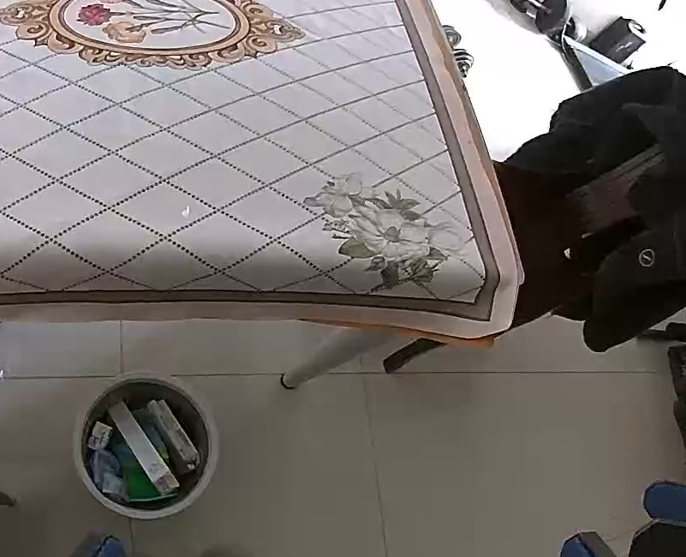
Would you say the trash seen at [142, 447] sits under 60 cm away from the camera? Return a boolean.
False
Which is the more distant of pixel [344, 472] and the dark jacket seen at [662, 195]? Reply in plain English.
Pixel [344, 472] is the farther one.
I want to know how far pixel [423, 347] is from the camera. Reply in plain English.
Depth: 124.7 cm.
For this image, determine the depth of pixel [148, 368]. Reply in plain English.
110.7 cm or so.
Pixel [540, 31] vs pixel [458, 456], which is nearer the lens? Reply in plain English.
Pixel [458, 456] sits closer.
Compare the depth of pixel [252, 92] and pixel [79, 405]. Which is farther? Reply in plain English.
My answer is pixel [79, 405].
